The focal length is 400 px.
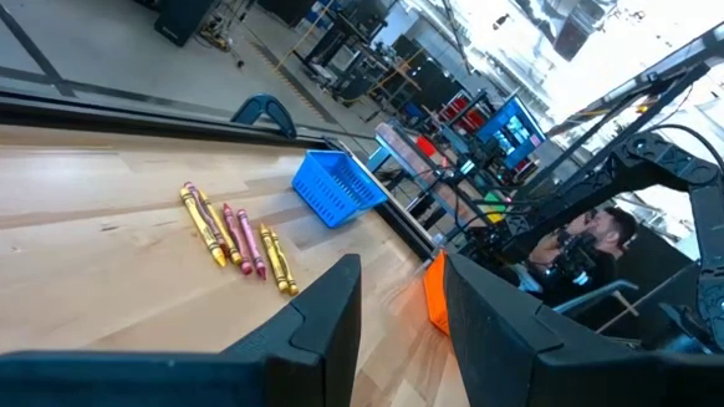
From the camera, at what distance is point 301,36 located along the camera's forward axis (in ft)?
15.524

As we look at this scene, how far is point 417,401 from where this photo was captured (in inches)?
16.23

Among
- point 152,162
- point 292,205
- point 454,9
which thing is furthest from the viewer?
point 454,9

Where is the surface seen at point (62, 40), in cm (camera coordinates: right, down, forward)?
(-150.7, -82.1, 204.5)

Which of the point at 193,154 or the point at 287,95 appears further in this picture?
the point at 287,95

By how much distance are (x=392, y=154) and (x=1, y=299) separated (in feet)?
5.353

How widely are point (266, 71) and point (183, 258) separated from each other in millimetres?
4415

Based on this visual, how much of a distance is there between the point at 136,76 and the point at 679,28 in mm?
3865

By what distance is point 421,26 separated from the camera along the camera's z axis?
14.096ft

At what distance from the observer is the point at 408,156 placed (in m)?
1.770

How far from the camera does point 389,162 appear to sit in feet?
6.799

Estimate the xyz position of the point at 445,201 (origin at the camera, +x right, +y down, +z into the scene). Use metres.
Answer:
(0.351, -0.010, 1.677)

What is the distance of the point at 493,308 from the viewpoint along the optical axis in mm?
74

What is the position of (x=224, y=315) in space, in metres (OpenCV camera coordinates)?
(-0.107, 0.088, 0.316)

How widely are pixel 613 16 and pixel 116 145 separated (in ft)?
13.563

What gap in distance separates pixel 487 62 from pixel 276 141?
412.1 centimetres

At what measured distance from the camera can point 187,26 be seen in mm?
3070

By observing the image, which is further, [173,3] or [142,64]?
[173,3]

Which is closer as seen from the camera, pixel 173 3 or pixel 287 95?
pixel 173 3

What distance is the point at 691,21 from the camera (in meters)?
2.934

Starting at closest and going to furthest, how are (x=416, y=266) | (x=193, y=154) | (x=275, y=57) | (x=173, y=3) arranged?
(x=193, y=154), (x=416, y=266), (x=173, y=3), (x=275, y=57)

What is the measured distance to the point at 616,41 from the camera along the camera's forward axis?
3.518 meters

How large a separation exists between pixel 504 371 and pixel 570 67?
4673 mm
